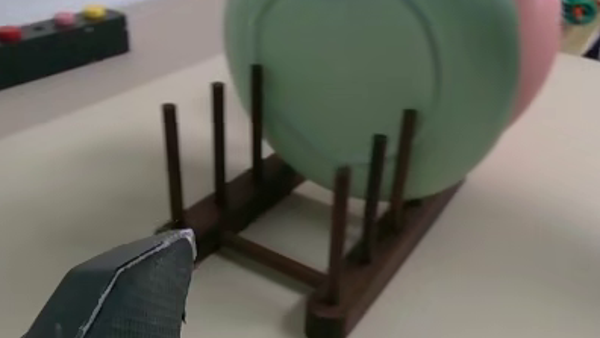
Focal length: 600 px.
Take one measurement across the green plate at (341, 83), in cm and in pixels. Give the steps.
Physical size: about 16.6 cm
Opposite edges: (238, 93), (518, 67)
Apparent size = sqrt((518 - 238)^2 + (93 - 67)^2) = 281 px
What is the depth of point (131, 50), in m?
0.611
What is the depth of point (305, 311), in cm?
28.9
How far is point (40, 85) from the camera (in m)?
0.524
